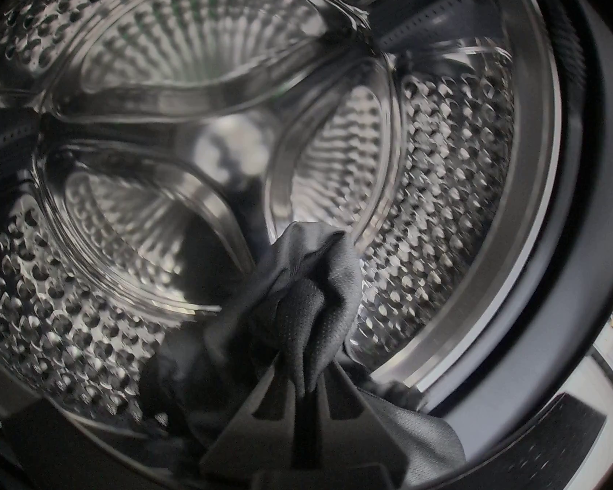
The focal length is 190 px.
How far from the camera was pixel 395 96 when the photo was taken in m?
0.215

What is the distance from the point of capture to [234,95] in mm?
147

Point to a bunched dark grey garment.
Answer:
(308, 297)

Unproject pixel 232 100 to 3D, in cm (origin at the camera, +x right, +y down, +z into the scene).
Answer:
(-7.1, -14.2, 14.9)

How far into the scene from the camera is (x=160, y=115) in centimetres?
13.0

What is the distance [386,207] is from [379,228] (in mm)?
37

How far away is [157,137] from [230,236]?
13.8 centimetres

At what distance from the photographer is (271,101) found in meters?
0.165

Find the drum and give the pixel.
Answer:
[192, 144]

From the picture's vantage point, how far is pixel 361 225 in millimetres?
325

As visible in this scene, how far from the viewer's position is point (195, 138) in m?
0.155

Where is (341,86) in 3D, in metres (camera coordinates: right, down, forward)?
(0.044, -0.194, 0.188)

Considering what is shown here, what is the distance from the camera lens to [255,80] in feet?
0.479

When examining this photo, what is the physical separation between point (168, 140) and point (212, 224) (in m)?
0.106

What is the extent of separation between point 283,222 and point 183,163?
13.5 centimetres

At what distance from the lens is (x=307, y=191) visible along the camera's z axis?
0.248 metres
